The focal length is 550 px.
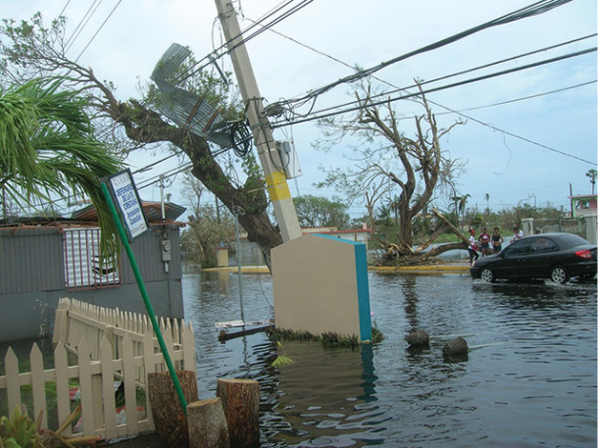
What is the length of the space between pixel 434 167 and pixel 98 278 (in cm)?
1887

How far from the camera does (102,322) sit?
8.15 meters

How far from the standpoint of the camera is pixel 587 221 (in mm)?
23109

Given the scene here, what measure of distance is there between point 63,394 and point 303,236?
6.15 m

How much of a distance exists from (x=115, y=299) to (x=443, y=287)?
1037 cm

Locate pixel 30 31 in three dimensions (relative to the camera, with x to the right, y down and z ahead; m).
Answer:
(-7.04, -5.03, 14.34)

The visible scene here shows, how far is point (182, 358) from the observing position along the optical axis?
5770 mm

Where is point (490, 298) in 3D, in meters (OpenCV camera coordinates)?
(4.99, 1.95, 14.27)

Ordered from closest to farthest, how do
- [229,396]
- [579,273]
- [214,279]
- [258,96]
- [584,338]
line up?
1. [229,396]
2. [584,338]
3. [258,96]
4. [579,273]
5. [214,279]

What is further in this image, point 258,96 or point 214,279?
point 214,279

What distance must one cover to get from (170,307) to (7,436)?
33.0 ft

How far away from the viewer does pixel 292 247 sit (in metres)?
10.9

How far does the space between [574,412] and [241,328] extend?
7911 mm

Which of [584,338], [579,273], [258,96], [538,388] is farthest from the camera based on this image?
[579,273]

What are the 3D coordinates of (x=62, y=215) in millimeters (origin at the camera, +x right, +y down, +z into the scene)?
(-5728, -196, 13266)

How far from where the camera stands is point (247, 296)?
2062 cm

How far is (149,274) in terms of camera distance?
46.8ft

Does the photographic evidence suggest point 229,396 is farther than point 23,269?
No

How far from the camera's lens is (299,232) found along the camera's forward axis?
38.1 feet

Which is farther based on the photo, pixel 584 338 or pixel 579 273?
pixel 579 273

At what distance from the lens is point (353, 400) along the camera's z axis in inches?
254

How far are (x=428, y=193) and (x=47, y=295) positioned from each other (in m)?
20.0

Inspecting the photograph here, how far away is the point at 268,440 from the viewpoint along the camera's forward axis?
212 inches
